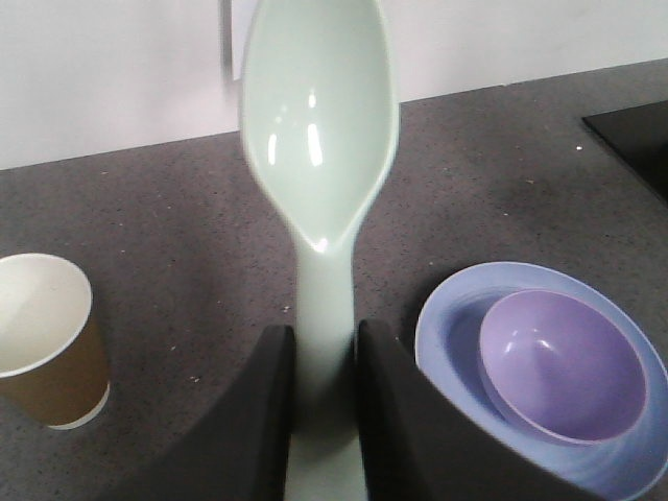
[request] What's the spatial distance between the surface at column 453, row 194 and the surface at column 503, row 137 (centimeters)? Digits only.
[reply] 14.6
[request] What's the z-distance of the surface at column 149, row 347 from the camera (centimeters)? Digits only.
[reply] 46.3
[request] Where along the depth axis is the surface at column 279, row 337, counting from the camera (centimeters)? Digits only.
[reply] 10.6
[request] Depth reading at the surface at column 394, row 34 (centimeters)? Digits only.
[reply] 63.9
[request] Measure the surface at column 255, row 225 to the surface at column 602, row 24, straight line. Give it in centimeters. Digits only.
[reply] 60.8
